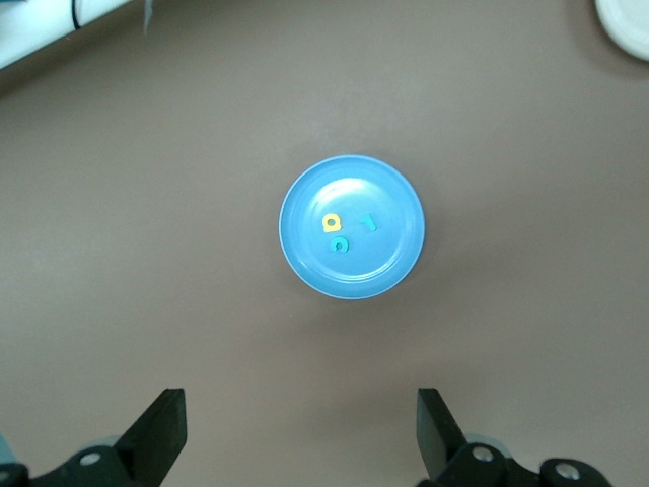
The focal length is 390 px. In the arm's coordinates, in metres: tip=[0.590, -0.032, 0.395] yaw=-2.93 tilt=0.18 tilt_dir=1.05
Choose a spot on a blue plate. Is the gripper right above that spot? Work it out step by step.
Blue plate: pixel (352, 213)
Spot straight below the gripper: (355, 228)
Gap right in the image ≈ -0.005 m
Gap up in the image ≈ 0.021 m
Image right, in the arm's axes = (cos(yaw), sin(yaw)) = (cos(-2.93), sin(-2.93)) = (-0.978, -0.210)
Image up, in the arm's axes = (-sin(yaw), cos(yaw)) = (0.210, -0.978)
Move = gap right × image right + gap up × image up = -0.005 × (-0.978, -0.210) + 0.021 × (0.210, -0.978) = (0.009, -0.019) m
New position = tip + move = (0.590, -0.032) + (0.009, -0.019) = (0.599, -0.051) m
Length of the move = √(0.009² + (-0.019)²) = 0.021 m
Lined up (within 0.02 m)? 0.021 ≥ 0.02, so no
